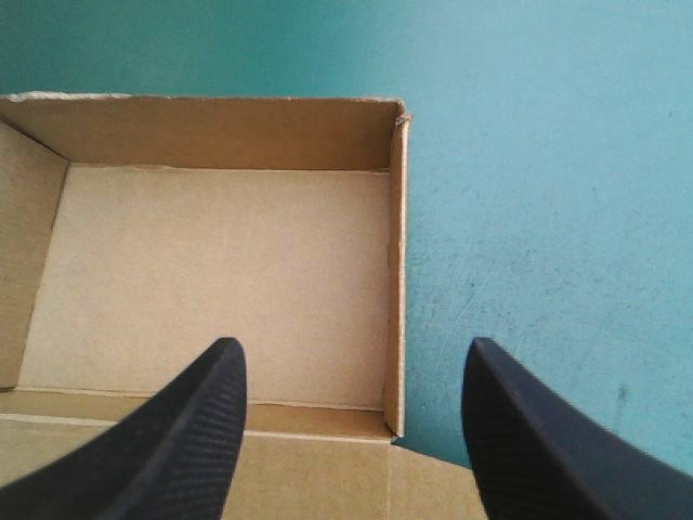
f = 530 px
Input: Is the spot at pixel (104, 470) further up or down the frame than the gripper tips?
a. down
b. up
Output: a.
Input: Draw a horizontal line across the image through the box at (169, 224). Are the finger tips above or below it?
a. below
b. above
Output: a.
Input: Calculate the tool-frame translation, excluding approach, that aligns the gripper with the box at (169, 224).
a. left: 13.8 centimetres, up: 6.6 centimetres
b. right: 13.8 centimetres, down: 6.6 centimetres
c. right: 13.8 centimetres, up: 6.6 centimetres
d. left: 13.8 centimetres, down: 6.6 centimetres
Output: d.
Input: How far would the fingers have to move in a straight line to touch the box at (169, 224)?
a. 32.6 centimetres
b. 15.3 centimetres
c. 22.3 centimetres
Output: a.
